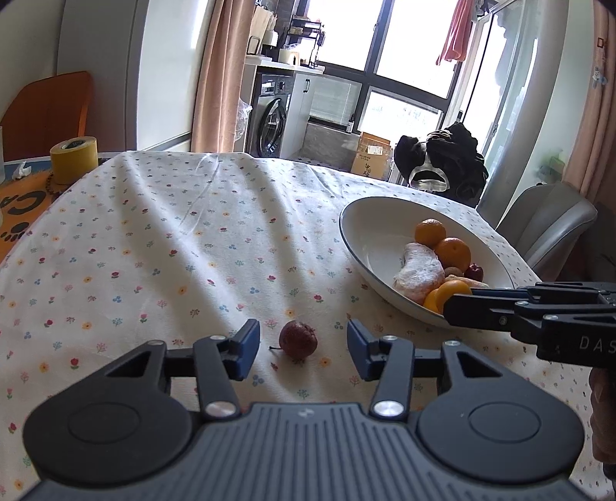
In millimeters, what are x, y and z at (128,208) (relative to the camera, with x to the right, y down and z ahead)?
(-196, -54, 271)

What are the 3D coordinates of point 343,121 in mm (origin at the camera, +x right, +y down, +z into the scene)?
(389, -1360, 2639)

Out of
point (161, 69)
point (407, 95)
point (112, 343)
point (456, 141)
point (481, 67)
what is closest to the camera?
point (112, 343)

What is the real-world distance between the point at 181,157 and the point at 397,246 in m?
0.36

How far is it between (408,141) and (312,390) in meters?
1.23

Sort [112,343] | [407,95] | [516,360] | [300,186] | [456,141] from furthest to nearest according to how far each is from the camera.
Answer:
[407,95] → [456,141] → [300,186] → [516,360] → [112,343]

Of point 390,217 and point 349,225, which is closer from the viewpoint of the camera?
point 349,225

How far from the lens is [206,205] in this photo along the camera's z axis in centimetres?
31.5

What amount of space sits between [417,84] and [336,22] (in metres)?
1.01

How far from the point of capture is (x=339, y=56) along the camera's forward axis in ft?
7.51

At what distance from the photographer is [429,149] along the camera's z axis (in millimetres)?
1116

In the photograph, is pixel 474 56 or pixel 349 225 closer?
pixel 349 225

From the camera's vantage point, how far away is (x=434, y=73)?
6.774ft

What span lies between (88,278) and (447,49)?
236.3 centimetres

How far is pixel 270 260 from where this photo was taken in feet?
0.87

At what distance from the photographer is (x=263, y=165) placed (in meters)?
0.42

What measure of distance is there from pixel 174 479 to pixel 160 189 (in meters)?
0.35

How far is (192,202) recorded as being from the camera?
317mm

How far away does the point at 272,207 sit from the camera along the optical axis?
331mm

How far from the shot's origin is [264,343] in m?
0.19

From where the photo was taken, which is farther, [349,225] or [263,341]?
[349,225]

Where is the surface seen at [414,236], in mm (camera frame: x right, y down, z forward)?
(136, -25, 339)

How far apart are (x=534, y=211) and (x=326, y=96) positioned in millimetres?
2270
